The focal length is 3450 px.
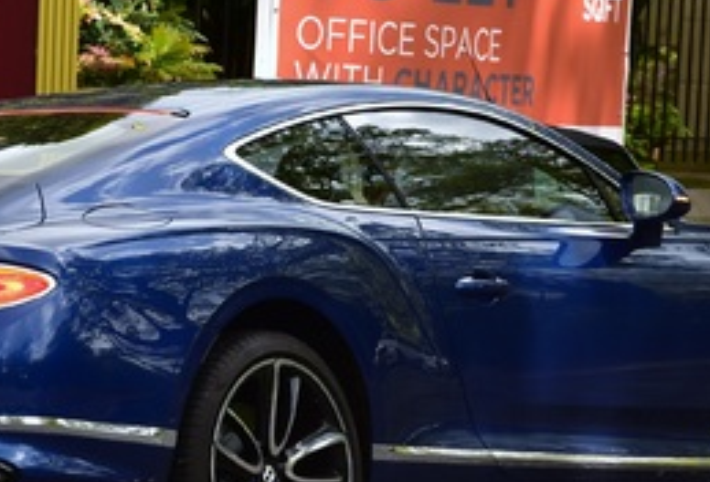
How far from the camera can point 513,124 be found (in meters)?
10.1

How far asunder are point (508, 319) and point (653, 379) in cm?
66

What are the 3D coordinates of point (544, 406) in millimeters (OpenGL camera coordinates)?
(529, -464, -9658)

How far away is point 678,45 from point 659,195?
8.47 m

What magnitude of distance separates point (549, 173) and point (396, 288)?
3.60ft

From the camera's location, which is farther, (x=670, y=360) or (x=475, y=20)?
(x=475, y=20)

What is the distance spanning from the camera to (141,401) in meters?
8.32

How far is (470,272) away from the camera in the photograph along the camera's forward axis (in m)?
9.46

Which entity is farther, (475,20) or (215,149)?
(475,20)

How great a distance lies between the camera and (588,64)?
16707 millimetres

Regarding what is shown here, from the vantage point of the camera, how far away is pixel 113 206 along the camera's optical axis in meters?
8.62

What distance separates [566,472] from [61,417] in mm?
2044

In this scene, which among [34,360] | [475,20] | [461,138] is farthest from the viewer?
[475,20]

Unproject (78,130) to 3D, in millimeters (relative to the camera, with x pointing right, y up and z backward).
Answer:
(-735, 295, -9145)

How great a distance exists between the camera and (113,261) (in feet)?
27.4

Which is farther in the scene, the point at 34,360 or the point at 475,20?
the point at 475,20

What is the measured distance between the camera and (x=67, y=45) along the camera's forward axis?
48.3ft

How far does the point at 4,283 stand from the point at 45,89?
6519mm

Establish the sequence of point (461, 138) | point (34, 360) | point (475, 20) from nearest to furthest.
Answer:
point (34, 360), point (461, 138), point (475, 20)

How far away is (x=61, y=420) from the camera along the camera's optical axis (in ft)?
26.9

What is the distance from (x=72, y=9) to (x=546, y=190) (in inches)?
201

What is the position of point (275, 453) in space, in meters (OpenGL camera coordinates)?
(-0.20, -0.54, -8.78)

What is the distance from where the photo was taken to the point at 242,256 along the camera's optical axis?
8652 mm
